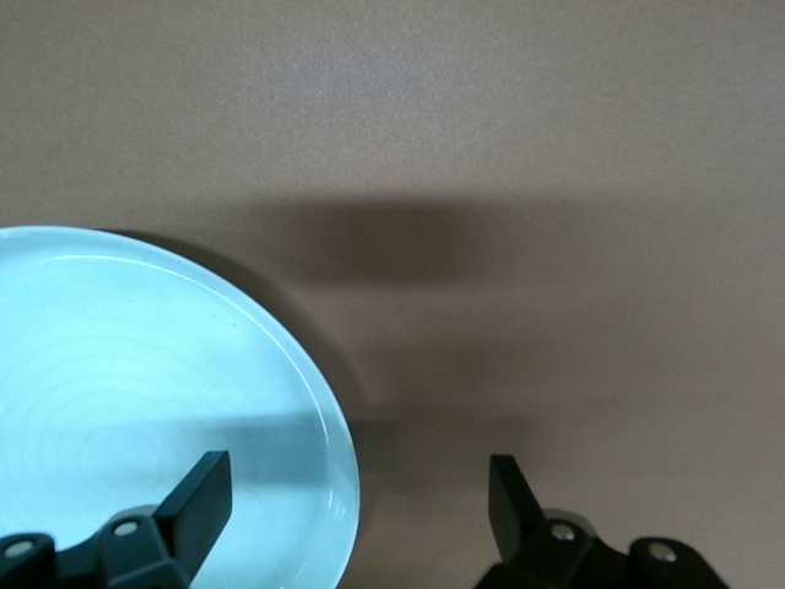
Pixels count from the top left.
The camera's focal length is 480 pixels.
Camera view: the plate located at <124, 393> left or right of the gripper?
(A) right
(B) left
(B) left
How far forward of the tool tip is the plate located at <124, 393>, along the tool axis? Round it.
1 cm
